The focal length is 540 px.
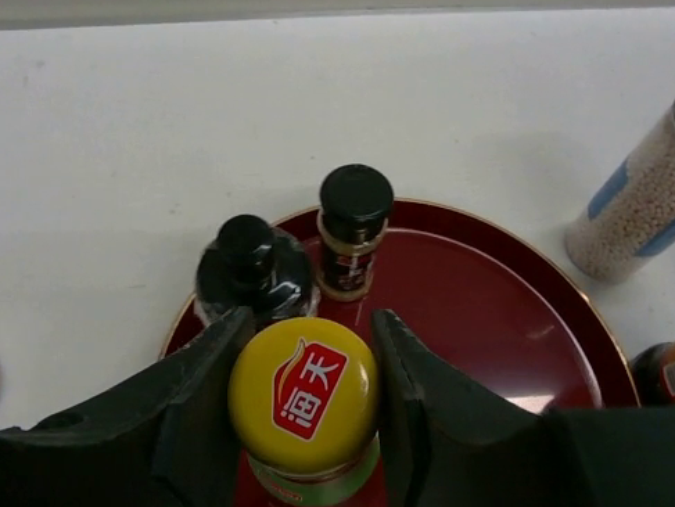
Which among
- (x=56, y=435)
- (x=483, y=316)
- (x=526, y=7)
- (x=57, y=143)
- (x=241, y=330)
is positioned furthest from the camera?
(x=526, y=7)

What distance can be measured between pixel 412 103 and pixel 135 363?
0.311 meters

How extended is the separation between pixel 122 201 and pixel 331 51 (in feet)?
0.768

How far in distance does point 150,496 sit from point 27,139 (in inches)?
17.62

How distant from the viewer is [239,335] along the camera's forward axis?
12.5 cm

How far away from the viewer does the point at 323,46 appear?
50.2cm

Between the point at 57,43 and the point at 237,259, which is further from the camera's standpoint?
the point at 57,43

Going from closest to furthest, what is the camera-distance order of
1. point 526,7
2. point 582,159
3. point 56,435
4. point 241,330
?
point 56,435 → point 241,330 → point 582,159 → point 526,7

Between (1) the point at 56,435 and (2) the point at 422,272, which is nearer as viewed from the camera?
(1) the point at 56,435

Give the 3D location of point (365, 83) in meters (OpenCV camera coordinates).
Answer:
(0.025, -0.151, 0.483)

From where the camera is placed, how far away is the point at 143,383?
91mm

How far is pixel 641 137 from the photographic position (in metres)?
0.476

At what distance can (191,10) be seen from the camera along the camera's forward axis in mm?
524

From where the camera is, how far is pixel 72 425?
69 mm

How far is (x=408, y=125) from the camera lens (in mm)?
464

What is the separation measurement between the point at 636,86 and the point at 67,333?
52.7cm

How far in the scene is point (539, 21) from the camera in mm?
540

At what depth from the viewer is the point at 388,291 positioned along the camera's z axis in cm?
38.6

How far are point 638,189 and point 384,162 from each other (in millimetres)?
186

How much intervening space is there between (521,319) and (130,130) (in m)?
0.339

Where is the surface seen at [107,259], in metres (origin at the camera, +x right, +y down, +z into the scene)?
(-0.165, 0.004, 0.385)

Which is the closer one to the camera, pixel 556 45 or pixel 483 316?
pixel 483 316

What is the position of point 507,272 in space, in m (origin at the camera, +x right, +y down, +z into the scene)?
(0.125, 0.014, 0.397)
